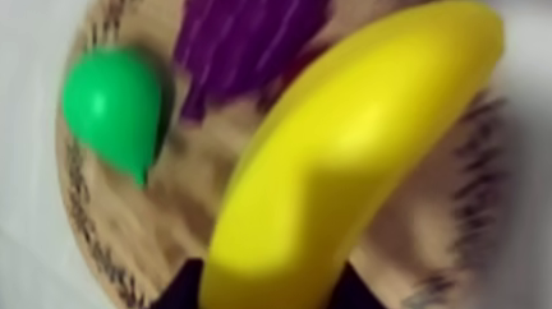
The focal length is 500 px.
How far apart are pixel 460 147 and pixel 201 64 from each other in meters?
0.138

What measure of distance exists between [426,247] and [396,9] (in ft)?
0.418

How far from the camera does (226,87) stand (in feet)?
0.822

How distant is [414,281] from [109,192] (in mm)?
218

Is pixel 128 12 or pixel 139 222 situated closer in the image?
pixel 128 12

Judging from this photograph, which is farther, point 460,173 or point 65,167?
point 65,167

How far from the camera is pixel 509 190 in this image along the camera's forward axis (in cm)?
24.6

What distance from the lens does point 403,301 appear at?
26.8cm

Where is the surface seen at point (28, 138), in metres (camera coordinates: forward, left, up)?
(0.382, 0.208, 0.015)

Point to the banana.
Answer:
[353,169]

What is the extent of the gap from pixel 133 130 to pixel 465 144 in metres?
0.189

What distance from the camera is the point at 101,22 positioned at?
31.8 cm

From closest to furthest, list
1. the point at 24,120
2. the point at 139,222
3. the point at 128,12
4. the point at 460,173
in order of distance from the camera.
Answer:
1. the point at 460,173
2. the point at 128,12
3. the point at 139,222
4. the point at 24,120

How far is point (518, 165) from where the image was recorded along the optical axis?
24.2cm

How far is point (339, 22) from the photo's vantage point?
258 millimetres

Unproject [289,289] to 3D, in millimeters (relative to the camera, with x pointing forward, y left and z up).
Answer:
(96, -3, -27)

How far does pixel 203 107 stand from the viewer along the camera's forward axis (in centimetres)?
27.3

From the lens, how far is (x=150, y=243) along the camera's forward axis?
338mm

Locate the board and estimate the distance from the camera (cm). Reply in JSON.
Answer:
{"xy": [444, 285], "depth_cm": 25.6}
